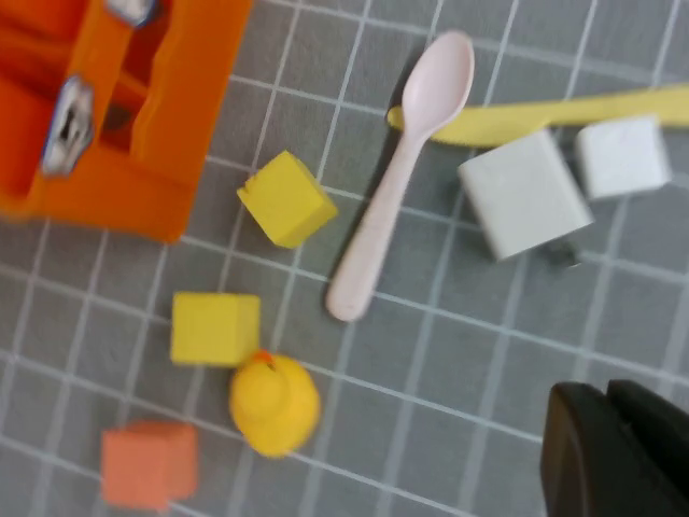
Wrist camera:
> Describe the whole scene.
A pale pink spoon, a yellow knife, a toy duck and several coloured blocks lie on a grey surface with a grid of light lines. Part of an orange box with metallic-looking latches is at the upper left, and a dark gripper part shows at the lower right.
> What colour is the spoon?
The spoon is pale pink.
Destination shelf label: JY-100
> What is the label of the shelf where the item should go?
The destination shelf label is JY-100.
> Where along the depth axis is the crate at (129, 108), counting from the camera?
312 mm
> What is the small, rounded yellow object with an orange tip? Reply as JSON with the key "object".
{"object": "toy duck"}
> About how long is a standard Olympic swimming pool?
50 metres
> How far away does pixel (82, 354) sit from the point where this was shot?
399 mm
